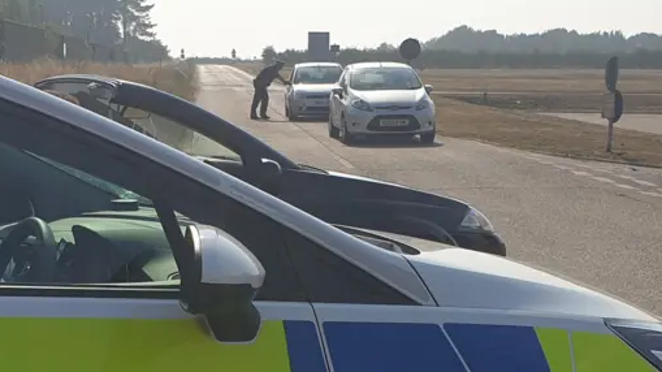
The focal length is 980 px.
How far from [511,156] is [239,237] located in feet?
50.6

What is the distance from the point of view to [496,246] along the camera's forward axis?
540 cm

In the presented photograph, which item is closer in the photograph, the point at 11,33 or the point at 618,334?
the point at 618,334

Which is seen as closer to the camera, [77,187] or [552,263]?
[77,187]

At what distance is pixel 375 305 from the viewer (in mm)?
2627

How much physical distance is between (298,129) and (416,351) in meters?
22.1

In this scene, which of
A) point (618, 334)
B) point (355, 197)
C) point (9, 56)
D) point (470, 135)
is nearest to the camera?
point (618, 334)

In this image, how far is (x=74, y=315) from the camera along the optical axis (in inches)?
94.4

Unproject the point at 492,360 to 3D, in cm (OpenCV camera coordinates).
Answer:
(44, 47, 265)

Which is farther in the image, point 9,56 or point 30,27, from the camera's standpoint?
point 30,27

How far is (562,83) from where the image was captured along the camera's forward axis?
72146 mm

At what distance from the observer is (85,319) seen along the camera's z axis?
2.40 metres

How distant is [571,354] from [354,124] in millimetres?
17392

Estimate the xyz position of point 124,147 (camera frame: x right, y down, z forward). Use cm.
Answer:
(-54, -10, 256)

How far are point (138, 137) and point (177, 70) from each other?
139 ft

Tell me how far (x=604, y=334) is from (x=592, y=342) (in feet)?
0.20

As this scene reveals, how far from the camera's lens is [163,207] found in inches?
103

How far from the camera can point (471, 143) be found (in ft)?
66.9

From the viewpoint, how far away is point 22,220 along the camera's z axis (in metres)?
3.05

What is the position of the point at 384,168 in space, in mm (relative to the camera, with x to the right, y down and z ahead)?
(840, -277, 15449)

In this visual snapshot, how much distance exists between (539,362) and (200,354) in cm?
93

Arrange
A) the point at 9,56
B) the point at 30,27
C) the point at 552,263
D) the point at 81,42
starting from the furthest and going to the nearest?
1. the point at 81,42
2. the point at 30,27
3. the point at 9,56
4. the point at 552,263

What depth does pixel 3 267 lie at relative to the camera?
272cm
